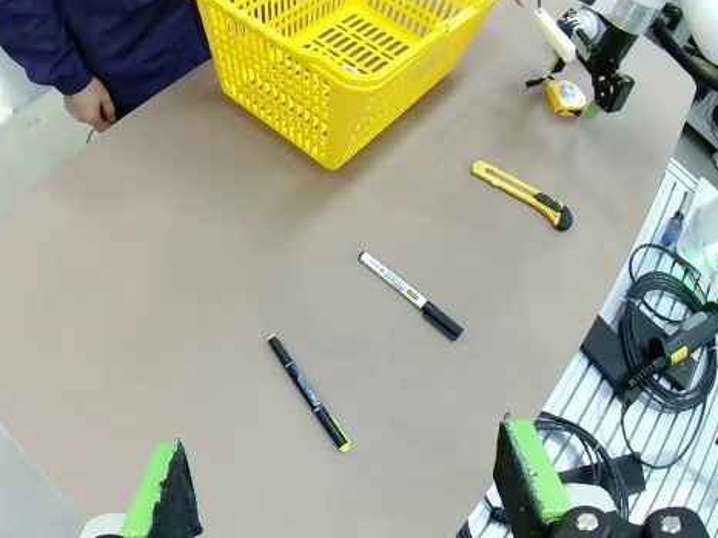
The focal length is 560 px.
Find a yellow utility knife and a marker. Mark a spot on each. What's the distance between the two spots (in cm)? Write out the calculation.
Yellow utility knife: pixel (560, 216), depth ≈ 64.4 cm
Marker: pixel (433, 313), depth ≈ 57.4 cm
Difference across the image ≈ 21.5 cm
Depth difference = 64.4 − 57.4 = 7.0 cm
Distance = √(difference across the image² + depth difference²) = √(21.5² + 7.0²) = 22.6 cm
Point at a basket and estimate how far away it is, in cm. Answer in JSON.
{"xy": [341, 11], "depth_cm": 77.1}
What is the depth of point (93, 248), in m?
0.579
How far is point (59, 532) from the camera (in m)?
1.183
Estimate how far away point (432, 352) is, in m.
0.564
